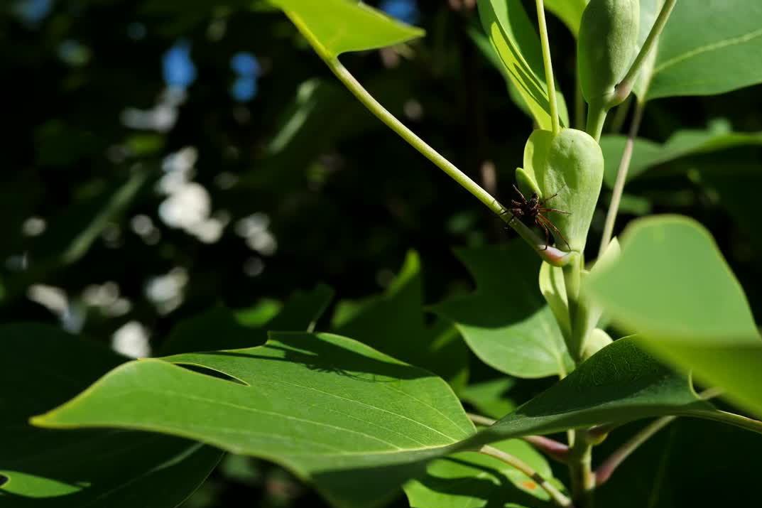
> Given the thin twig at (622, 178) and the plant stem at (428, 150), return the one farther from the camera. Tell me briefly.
the thin twig
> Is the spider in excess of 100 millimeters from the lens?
yes
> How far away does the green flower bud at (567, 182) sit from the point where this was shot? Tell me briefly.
Close to 204 millimeters.
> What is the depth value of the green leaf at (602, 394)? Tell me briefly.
Somewhere near 191 millimeters.
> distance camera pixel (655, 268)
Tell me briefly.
Maybe 140 millimeters.
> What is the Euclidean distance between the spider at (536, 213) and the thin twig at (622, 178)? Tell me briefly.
Just about 35 millimeters.
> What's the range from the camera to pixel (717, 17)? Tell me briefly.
261 millimeters, roughly.
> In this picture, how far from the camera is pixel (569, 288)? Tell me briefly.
Roughly 214 millimeters.
